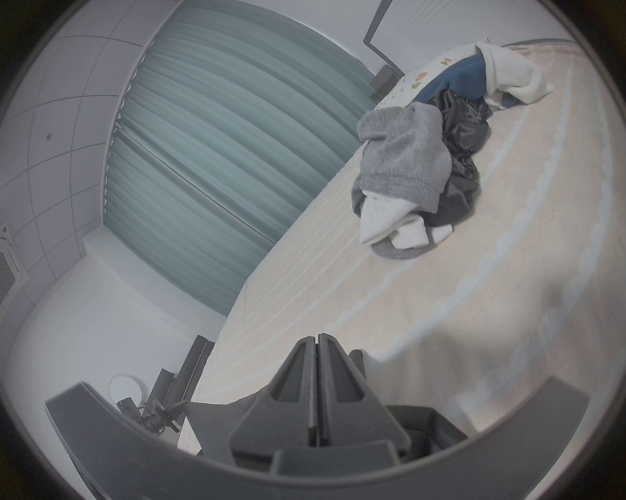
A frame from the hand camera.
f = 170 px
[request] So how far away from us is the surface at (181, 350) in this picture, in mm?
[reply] about 1662mm
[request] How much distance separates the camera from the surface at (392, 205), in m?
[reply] about 0.17m
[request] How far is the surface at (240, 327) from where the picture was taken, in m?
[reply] about 0.70m
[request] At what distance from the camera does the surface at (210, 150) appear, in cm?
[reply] about 122cm
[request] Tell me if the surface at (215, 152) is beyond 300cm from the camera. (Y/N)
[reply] N
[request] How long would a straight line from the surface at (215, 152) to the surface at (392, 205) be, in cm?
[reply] about 164cm
